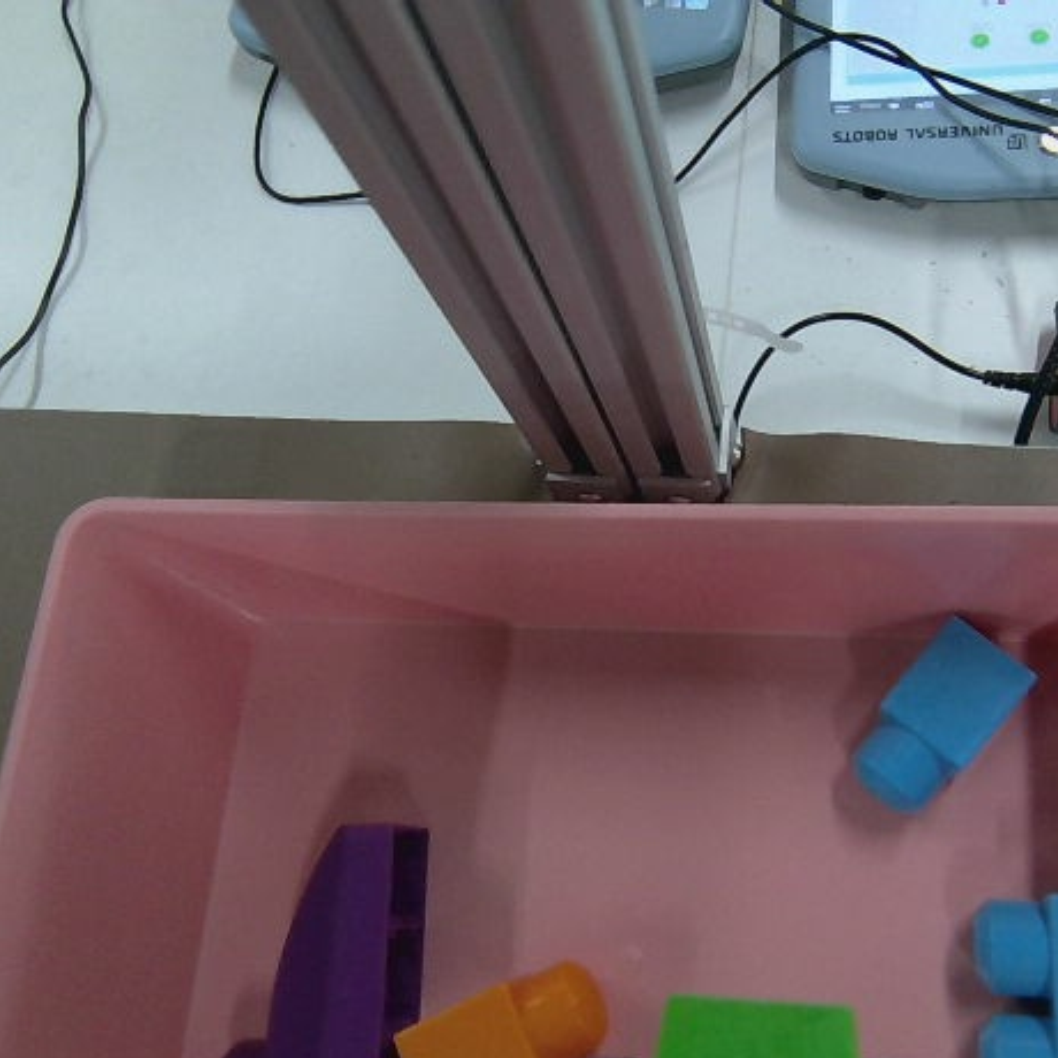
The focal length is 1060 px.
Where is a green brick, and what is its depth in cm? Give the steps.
Position in the image: (730, 1052)
Edges: (658, 1049), (856, 1049)
Size in pixels = 856 - 658 = 198 px
True size ≈ 3.2 cm
Depth = focal length × true size / size in pixels = 1060 × 3.2 / 198 = 17.1 cm
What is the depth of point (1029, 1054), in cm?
29.8
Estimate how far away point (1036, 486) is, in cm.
37.6
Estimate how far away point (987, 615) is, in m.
0.34
